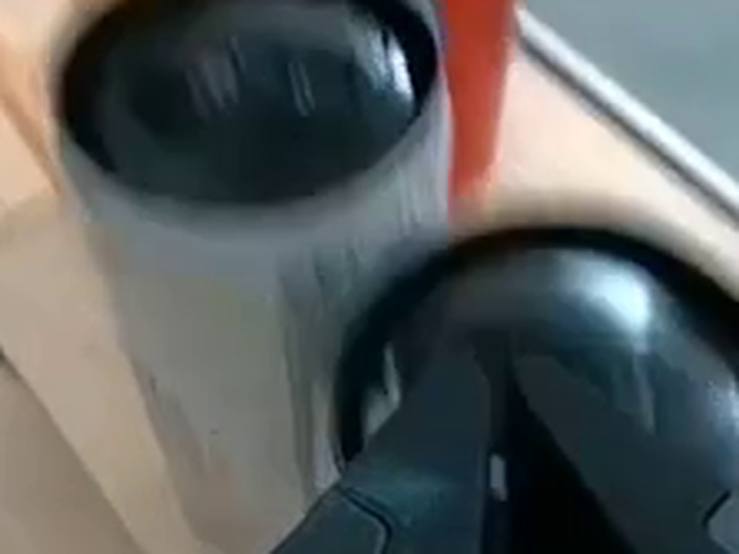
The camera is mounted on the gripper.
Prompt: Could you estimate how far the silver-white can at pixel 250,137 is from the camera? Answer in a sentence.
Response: Seen from the camera, the silver-white can at pixel 250,137 lies at a depth of 145 mm.

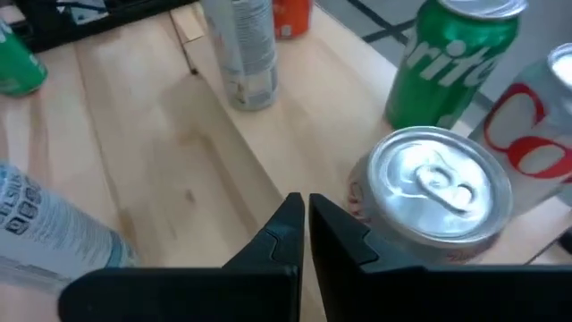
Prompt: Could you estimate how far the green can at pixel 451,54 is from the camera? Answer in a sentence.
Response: Seen from the camera, the green can at pixel 451,54 lies at a depth of 194 mm.

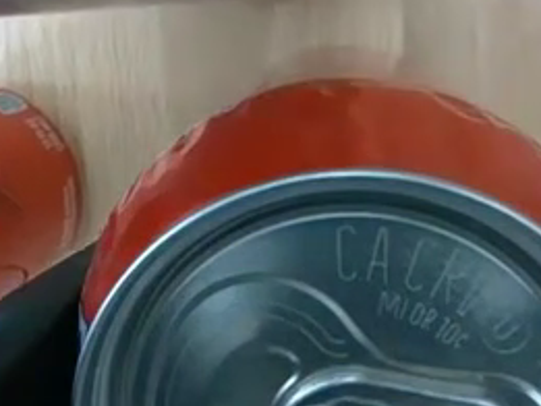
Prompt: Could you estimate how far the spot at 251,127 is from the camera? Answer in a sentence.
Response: Seen from the camera, the spot at 251,127 lies at a depth of 80 mm.

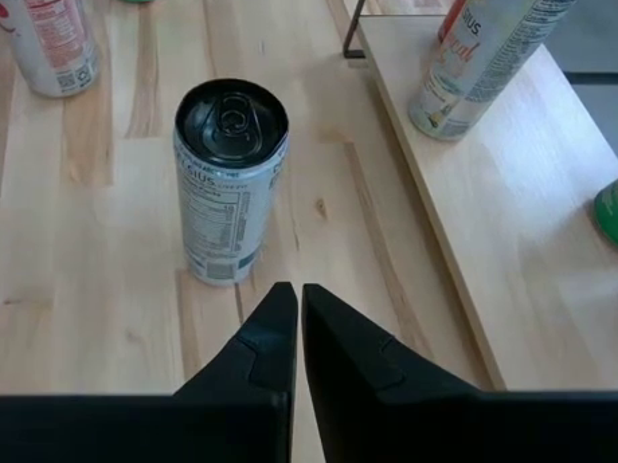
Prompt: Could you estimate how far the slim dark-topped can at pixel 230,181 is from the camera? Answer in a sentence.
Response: Seen from the camera, the slim dark-topped can at pixel 230,181 lies at a depth of 205 mm.

